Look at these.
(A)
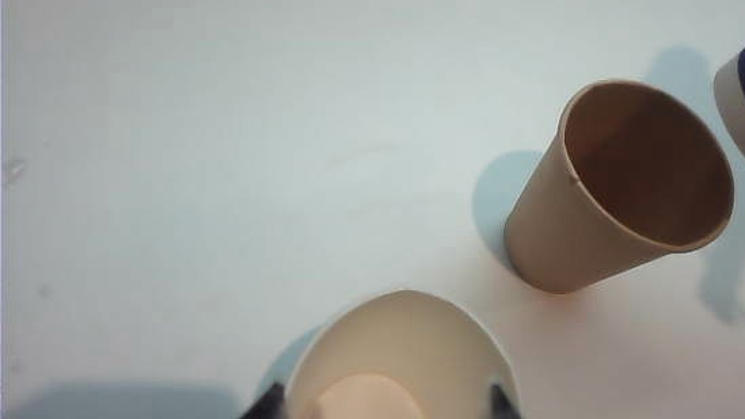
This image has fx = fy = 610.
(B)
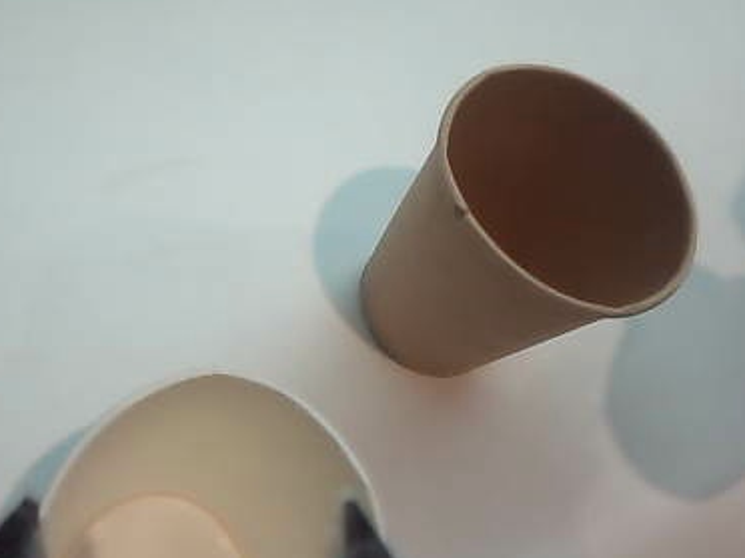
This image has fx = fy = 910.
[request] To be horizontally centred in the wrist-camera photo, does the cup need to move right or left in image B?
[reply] Left.
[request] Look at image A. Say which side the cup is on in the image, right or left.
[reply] Right.
